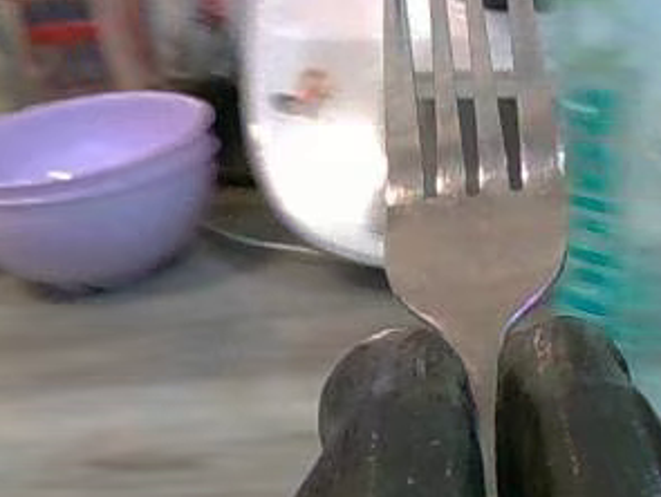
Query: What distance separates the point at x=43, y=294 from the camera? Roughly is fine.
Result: 20 inches
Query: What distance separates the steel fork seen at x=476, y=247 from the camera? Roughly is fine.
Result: 5 inches
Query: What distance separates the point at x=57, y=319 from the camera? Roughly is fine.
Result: 19 inches
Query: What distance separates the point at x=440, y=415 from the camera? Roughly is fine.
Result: 3 inches
